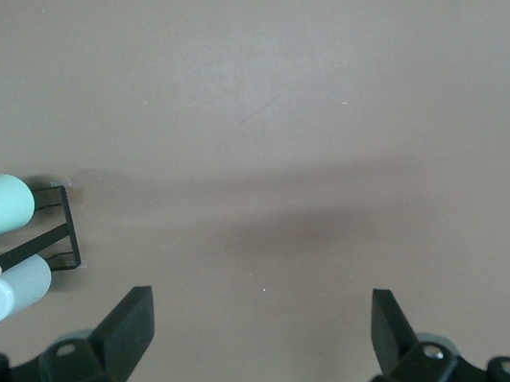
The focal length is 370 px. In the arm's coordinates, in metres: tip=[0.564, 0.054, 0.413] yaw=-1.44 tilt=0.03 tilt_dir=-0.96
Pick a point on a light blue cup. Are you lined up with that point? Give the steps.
Light blue cup: pixel (7, 201)
Going straight down, the gripper lands at: (274, 172)
Offset right in the picture ≈ -0.328 m
Offset up in the picture ≈ -0.013 m
Picture right, in the arm's axes = (cos(yaw), sin(yaw)) = (cos(-1.44), sin(-1.44)) = (0.130, -0.991)
Picture up, in the arm's axes = (-sin(yaw), cos(yaw)) = (0.991, 0.130)
Move = offset right · picture right + offset up · picture up = -0.328 · (0.130, -0.991) + (-0.013) · (0.991, 0.130) = (-0.056, 0.323) m
Target = tip + move = (0.564, 0.054) + (-0.056, 0.323) = (0.508, 0.377) m
Distance to move = √((-0.056)² + 0.323²) = 0.328 m
Lined up (within 0.02 m)? 0.328 ≥ 0.02, so no
